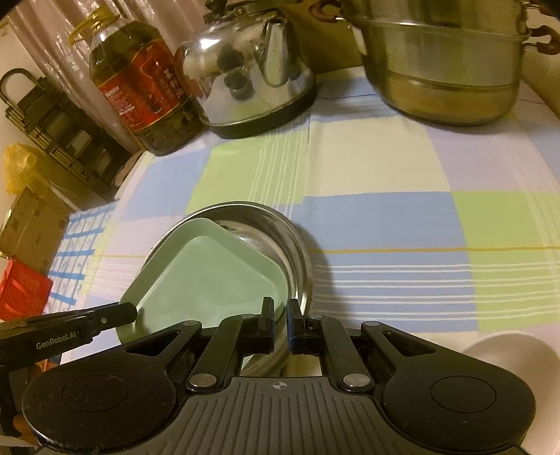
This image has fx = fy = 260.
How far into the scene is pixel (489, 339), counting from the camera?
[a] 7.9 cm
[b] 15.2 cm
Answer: b
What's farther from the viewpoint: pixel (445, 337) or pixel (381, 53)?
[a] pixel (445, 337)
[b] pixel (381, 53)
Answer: b
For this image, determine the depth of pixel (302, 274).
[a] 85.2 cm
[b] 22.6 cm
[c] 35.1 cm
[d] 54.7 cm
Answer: b
